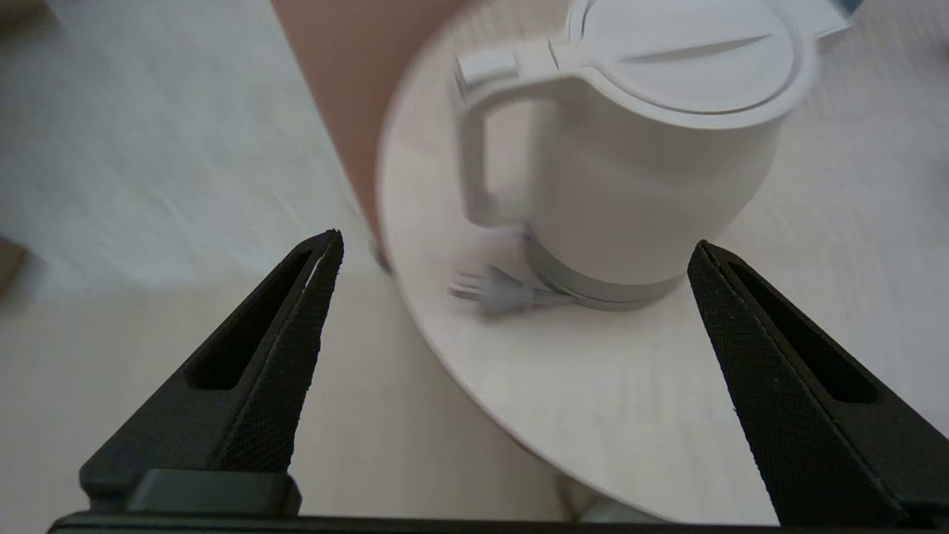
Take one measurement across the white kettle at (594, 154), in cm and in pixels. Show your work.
True span ≈ 15.9 cm
Opposite edges: (460, 154), (773, 154)
Apparent span = 773 - 460 = 313 px
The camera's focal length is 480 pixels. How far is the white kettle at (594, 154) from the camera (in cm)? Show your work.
Distance = focal length · true span / apparent span = 480 · 15.9 / 313 = 24.4 cm
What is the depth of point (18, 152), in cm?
155.0
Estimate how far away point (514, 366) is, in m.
0.35
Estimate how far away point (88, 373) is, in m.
1.22
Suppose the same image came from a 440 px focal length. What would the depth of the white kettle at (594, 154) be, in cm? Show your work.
Distance = focal length · true span / apparent span = 440 · 15.9 / 313 = 22.4 cm
